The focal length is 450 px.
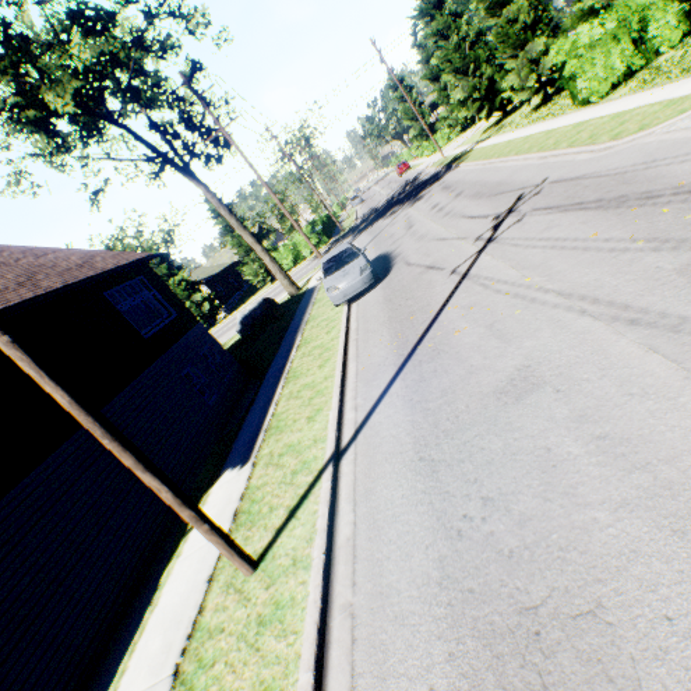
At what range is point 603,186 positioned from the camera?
9247 millimetres

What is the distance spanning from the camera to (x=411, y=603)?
4.25 m

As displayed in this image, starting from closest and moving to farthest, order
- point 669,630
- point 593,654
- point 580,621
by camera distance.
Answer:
1. point 669,630
2. point 593,654
3. point 580,621

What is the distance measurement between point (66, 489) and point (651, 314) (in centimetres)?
1207

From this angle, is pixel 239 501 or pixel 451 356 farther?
pixel 239 501

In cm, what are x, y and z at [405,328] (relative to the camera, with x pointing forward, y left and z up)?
(1026, -141, 41)

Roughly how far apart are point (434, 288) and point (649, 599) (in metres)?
8.90

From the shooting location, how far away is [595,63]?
16.4m

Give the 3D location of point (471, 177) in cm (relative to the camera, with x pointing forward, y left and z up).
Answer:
(2195, -646, 862)

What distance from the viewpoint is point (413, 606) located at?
13.8 ft

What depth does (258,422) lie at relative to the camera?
1139 centimetres

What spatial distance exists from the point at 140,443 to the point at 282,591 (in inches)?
374

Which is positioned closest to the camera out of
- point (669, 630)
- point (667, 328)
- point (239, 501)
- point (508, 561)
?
point (669, 630)

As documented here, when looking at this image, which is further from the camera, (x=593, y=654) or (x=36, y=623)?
(x=36, y=623)

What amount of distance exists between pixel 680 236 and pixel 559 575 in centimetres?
514

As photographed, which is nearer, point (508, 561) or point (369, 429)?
point (508, 561)

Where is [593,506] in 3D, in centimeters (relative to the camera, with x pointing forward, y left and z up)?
(372, -211, -135)

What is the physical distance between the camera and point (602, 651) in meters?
2.92

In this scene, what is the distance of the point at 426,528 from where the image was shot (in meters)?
4.86

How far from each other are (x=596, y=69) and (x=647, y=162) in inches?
424

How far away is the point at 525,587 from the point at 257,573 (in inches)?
148

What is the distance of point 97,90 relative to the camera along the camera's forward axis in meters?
21.0

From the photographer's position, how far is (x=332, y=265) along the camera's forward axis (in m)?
16.7
